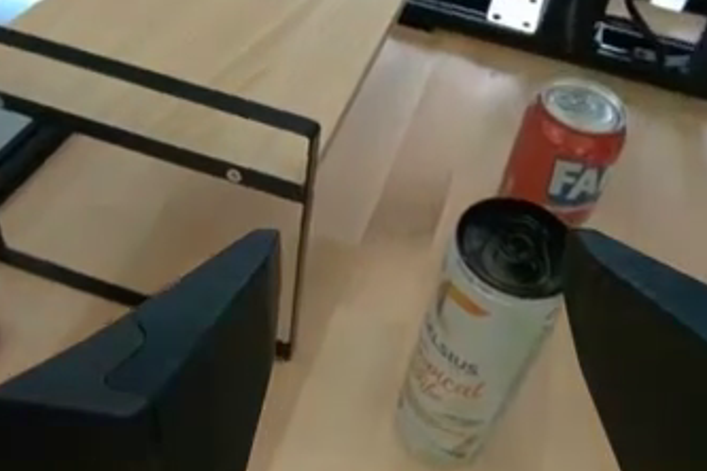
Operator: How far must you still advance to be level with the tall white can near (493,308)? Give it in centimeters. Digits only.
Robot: 14.1
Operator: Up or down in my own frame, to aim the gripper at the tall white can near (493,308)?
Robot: down
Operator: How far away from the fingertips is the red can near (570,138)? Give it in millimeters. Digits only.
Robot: 330
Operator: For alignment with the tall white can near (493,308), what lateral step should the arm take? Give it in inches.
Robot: 1.8 right
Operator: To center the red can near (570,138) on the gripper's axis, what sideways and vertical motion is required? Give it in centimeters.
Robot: 11.8 right, 8.8 down
